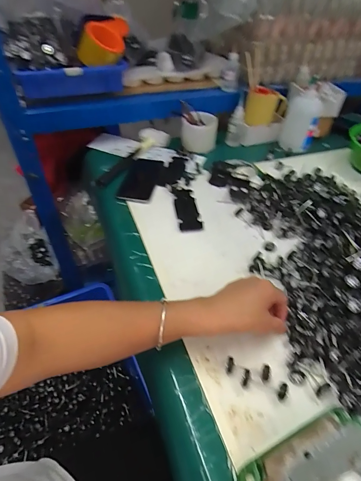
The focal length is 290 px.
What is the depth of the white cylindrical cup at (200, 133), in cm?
75.7
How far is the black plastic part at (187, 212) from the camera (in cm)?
59.0
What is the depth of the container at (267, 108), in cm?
78.0
